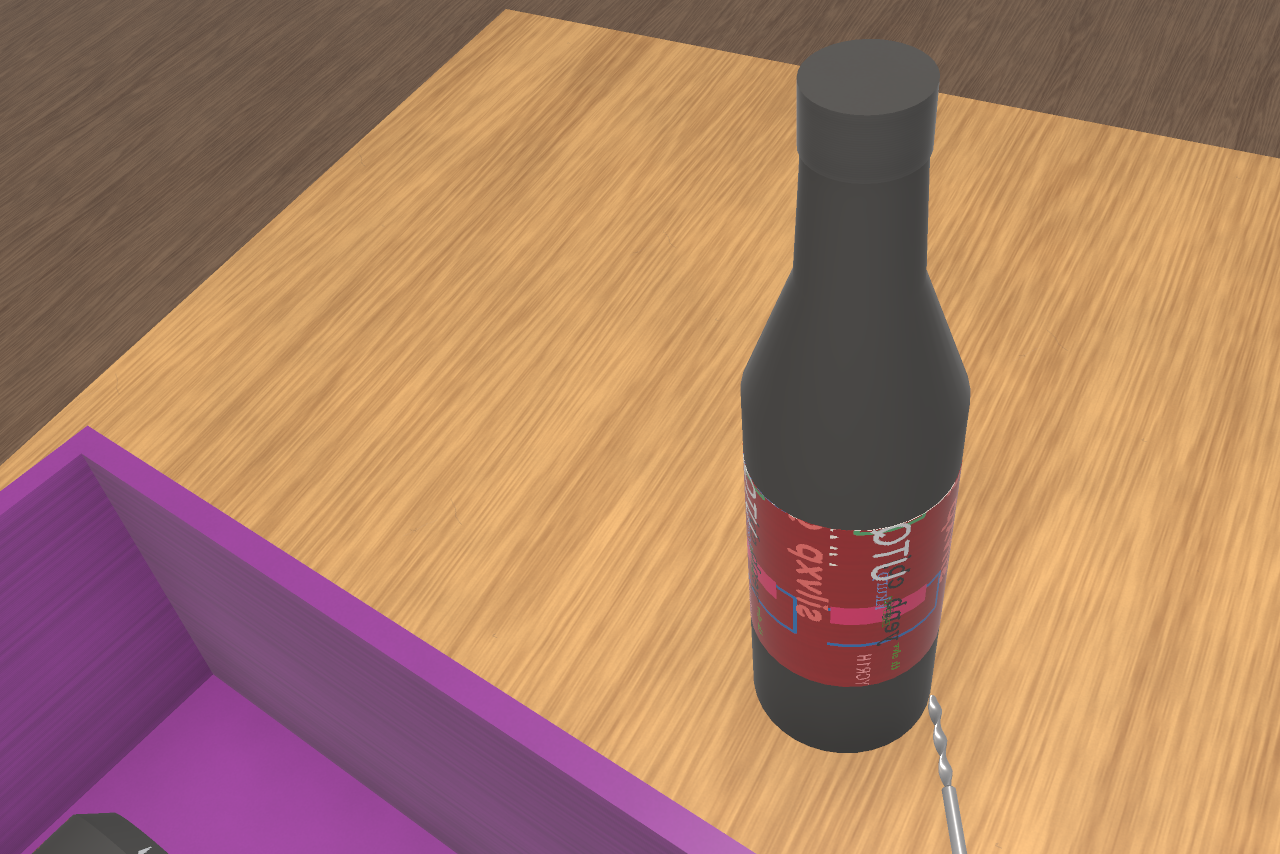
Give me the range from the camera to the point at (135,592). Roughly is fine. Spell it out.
four hundred thirteen millimetres

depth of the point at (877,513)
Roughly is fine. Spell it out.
three hundred thirty-one millimetres

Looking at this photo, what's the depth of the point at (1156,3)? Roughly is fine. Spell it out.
two thousand four hundred six millimetres

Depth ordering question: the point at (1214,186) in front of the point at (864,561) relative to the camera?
no

